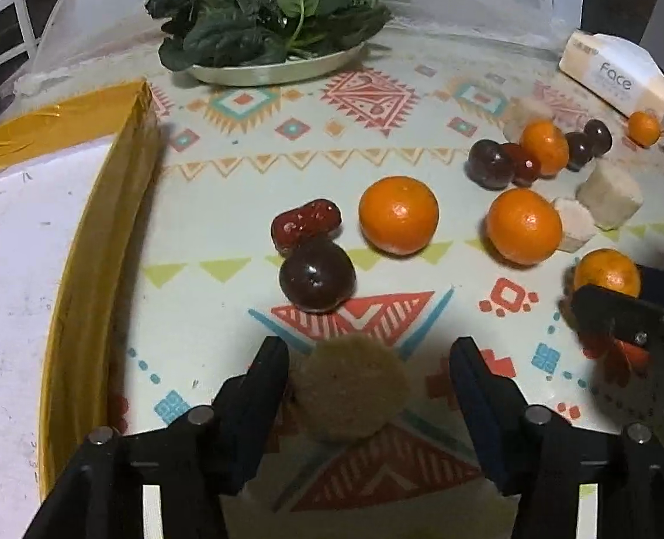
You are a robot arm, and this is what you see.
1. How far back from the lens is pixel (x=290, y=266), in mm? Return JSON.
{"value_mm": 129}
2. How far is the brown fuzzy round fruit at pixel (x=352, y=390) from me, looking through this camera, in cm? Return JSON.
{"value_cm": 10.2}
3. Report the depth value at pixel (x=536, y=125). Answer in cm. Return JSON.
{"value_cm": 17.5}
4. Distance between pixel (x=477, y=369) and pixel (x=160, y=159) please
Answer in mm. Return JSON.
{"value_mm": 202}
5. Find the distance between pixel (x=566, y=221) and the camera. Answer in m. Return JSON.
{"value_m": 0.150}
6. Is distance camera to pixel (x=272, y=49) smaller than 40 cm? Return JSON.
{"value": true}
